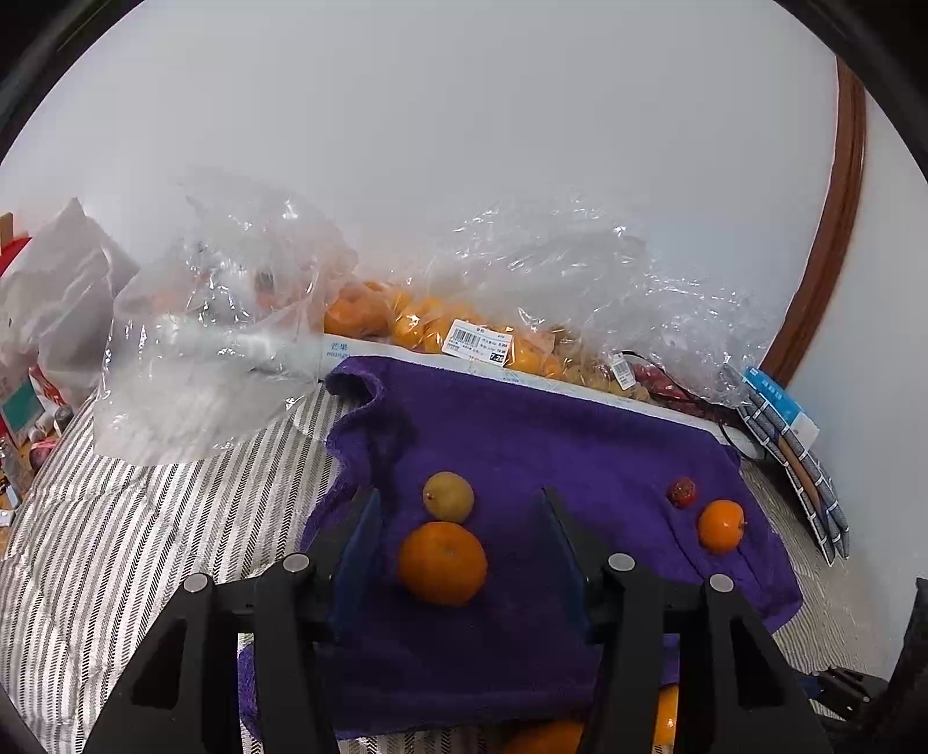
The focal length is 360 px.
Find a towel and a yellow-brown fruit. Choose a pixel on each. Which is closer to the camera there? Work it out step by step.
Towel: pixel (551, 441), depth ≈ 26.5 cm
Yellow-brown fruit: pixel (448, 496), depth ≈ 17.7 cm
Depths: 17.7 < 26.5
Closer: yellow-brown fruit
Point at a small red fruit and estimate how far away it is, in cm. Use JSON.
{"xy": [683, 492], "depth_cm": 23.9}
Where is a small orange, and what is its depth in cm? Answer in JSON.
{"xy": [721, 525], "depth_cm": 19.7}
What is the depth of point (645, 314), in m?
0.377
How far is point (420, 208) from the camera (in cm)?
33.3
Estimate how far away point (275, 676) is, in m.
0.043
